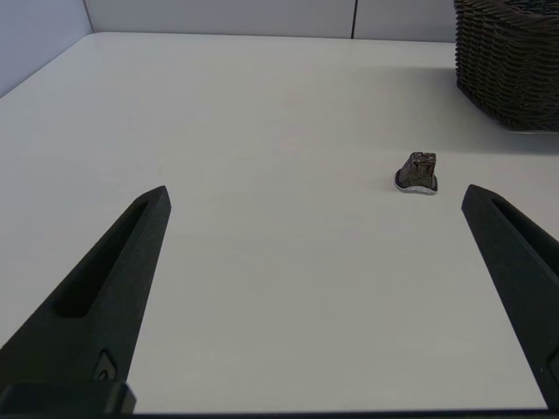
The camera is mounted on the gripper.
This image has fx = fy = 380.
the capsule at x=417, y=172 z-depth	0.290 m.
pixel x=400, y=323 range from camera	0.202 m.
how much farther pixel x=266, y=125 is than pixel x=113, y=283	0.296 m.
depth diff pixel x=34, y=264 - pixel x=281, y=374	0.055 m.
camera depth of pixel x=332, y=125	0.375 m.
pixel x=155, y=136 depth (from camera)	0.357 m.
